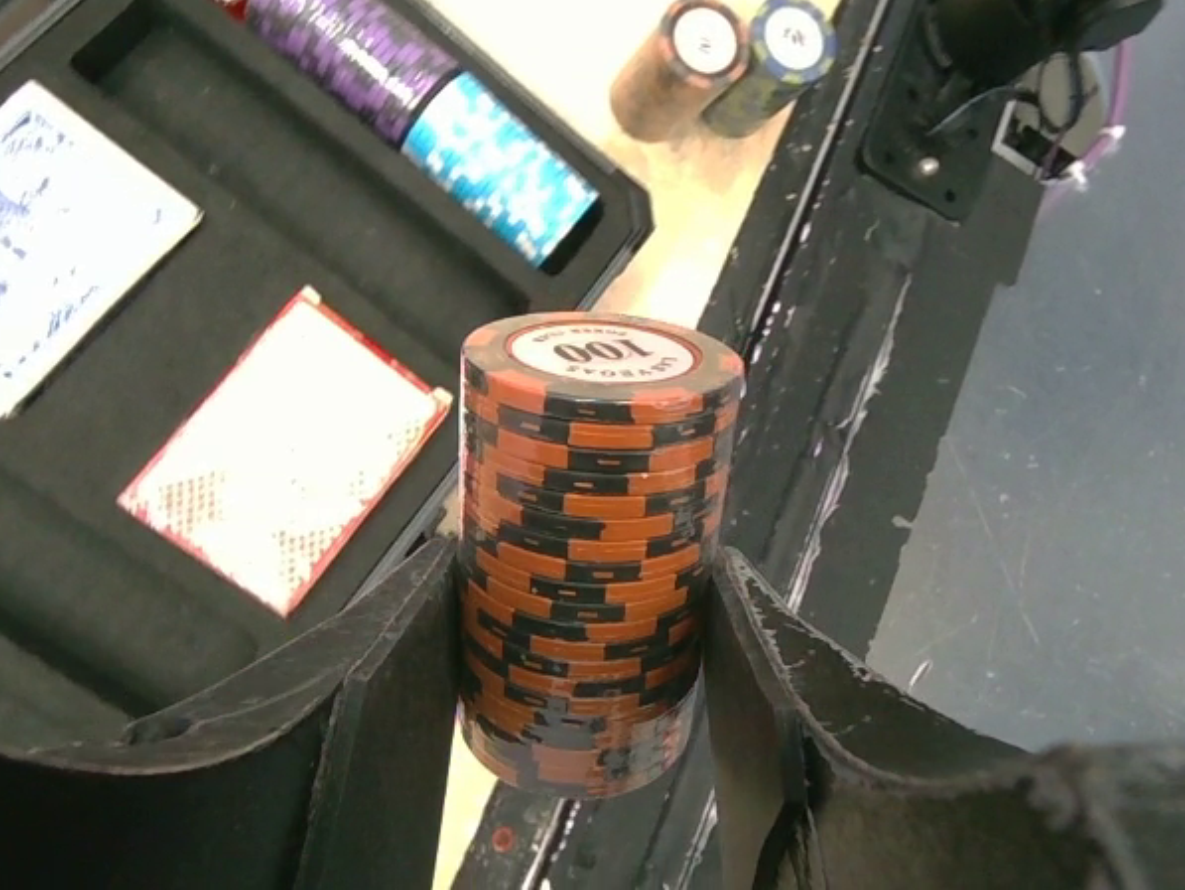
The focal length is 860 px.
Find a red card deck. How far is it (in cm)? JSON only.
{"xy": [284, 449], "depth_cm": 28.8}
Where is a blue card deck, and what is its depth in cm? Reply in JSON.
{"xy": [4, 243], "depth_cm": 26.9}
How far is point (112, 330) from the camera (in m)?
0.281
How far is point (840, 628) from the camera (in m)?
0.411
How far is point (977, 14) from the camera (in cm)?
41.1
